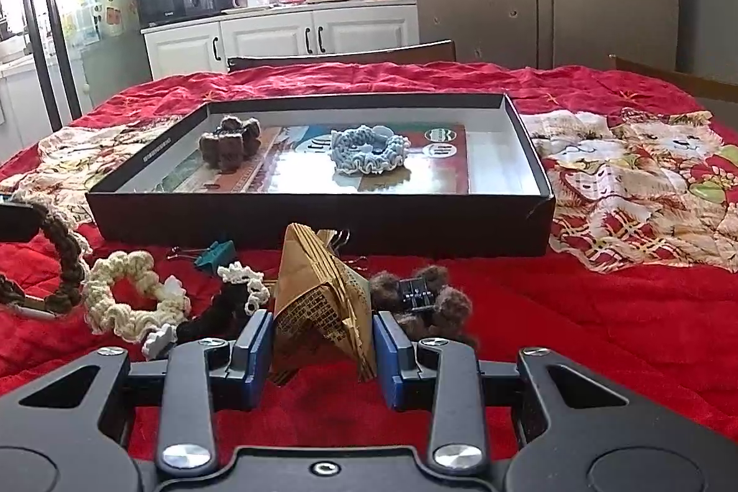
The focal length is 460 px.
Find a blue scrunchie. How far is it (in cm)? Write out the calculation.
Location: (363, 149)
Endpoints: (331, 150), (408, 150)
Span in pixels = 408 - 331 = 77 px
Physical span ≈ 6.3 cm
Depth = focal length * physical span / span in pixels = 460 * 6.3 / 77 = 37.6 cm
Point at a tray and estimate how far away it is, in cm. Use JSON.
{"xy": [480, 197], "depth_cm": 24.6}
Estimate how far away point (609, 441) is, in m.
0.052
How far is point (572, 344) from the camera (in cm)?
19.2
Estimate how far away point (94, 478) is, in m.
0.047
